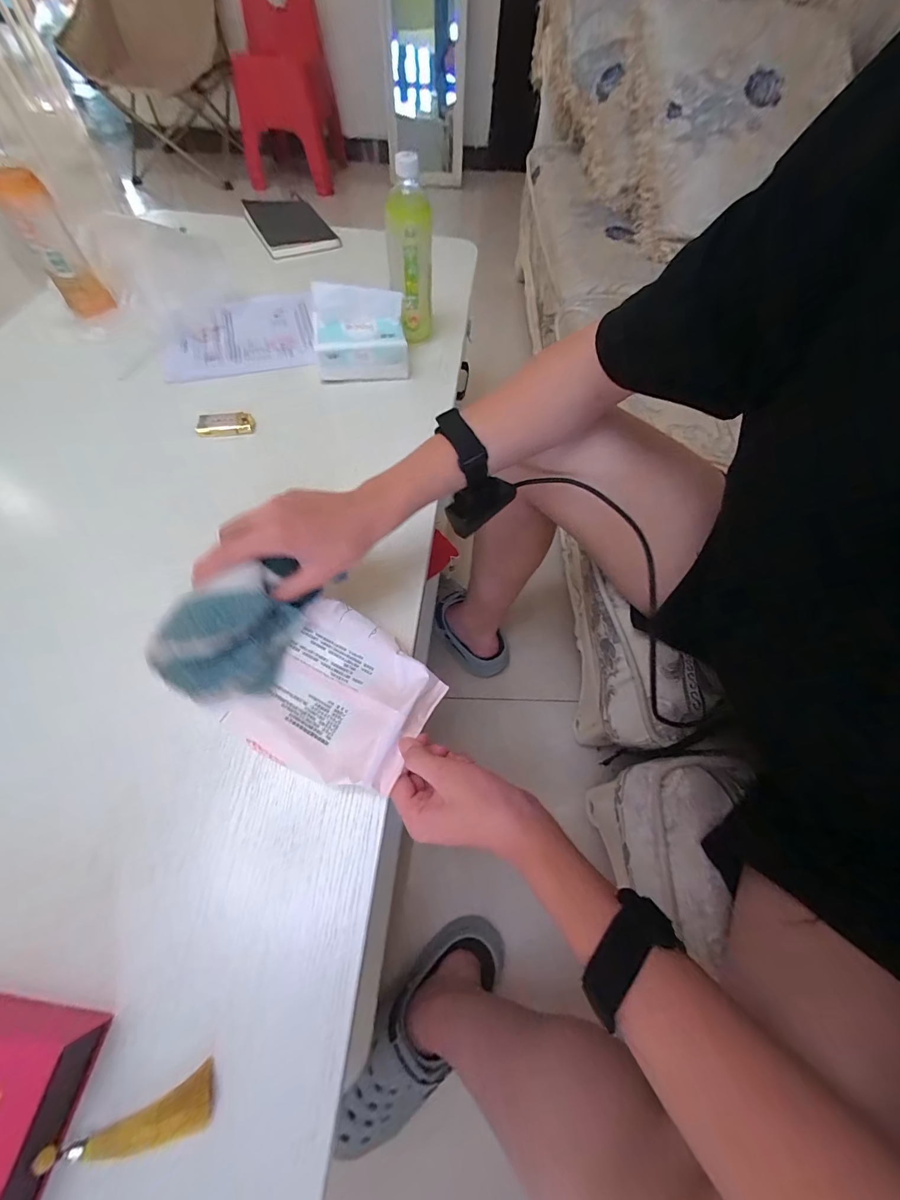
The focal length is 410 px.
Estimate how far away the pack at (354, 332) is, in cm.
59.5
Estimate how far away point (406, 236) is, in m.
0.565
